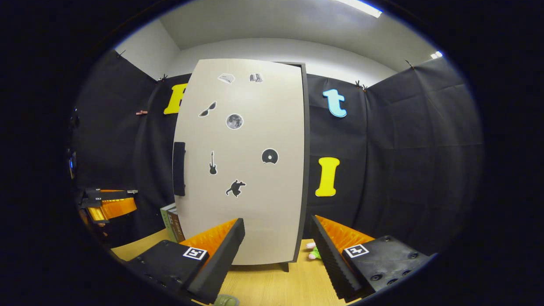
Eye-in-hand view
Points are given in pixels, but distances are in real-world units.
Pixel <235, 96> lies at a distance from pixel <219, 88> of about 2 inches.
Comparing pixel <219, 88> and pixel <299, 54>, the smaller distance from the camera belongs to pixel <219, 88>.
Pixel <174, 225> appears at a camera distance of 17 inches.
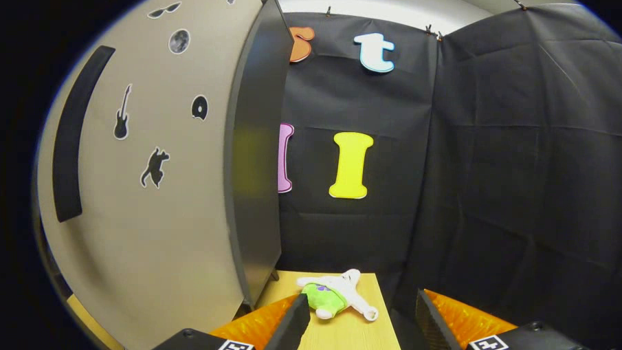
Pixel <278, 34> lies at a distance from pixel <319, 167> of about 22 inches.
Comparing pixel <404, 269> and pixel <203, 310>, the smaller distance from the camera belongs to pixel <203, 310>.
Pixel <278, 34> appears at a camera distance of 19 inches.
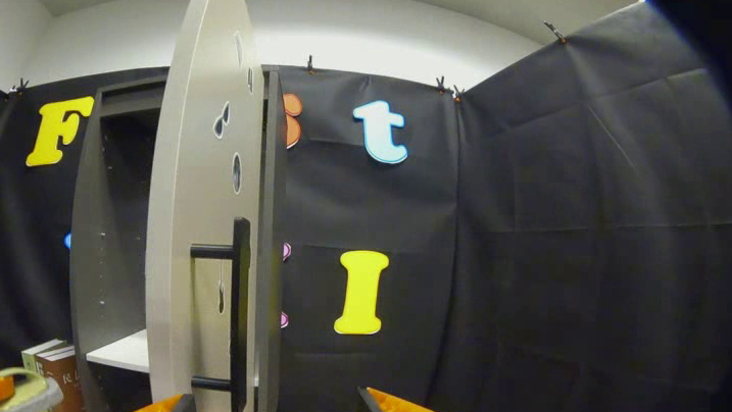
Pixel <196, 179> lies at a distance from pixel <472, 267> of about 39 inches.
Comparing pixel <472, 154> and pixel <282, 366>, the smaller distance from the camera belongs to pixel <282, 366>.
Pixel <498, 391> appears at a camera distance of 30 inches.
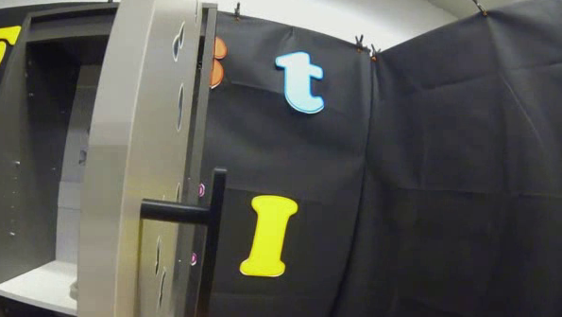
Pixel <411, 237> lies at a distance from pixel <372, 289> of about 9 inches.
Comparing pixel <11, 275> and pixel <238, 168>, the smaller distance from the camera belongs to pixel <11, 275>.
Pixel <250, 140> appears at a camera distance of 37 inches.
